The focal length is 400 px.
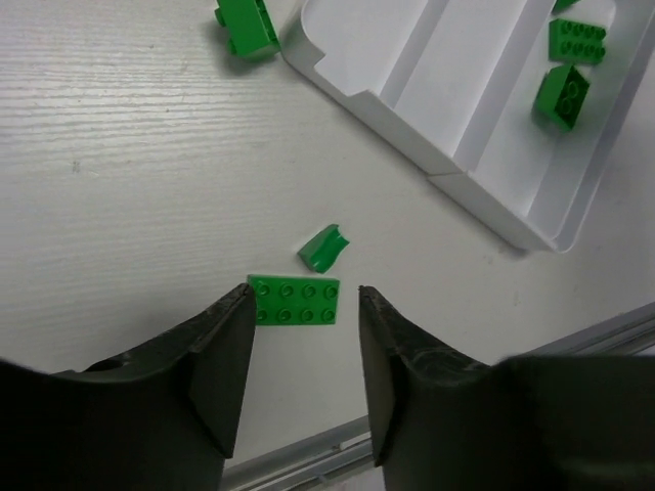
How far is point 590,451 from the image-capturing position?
1.15 inches

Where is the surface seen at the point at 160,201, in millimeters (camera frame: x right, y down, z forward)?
(-92, -28, 231)

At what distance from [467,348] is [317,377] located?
0.479ft

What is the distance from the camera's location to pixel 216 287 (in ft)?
0.82

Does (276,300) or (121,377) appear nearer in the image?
(121,377)

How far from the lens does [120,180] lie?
0.724ft

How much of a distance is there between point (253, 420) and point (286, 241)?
0.404 feet

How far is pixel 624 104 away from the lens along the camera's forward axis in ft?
1.14

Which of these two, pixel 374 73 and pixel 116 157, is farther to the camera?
pixel 374 73

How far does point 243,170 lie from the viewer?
25.0 centimetres

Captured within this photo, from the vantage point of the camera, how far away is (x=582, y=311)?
1.387 ft

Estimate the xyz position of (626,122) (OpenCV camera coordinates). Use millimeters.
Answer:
(327, -135, 422)

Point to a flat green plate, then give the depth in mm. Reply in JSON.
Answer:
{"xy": [295, 302], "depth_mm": 265}

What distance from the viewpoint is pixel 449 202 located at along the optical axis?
0.33 metres

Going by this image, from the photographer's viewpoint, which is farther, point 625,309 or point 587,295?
point 625,309

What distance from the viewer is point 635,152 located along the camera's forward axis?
43.5 cm

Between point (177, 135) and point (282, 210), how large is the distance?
7.8cm

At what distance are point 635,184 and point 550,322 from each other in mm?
192
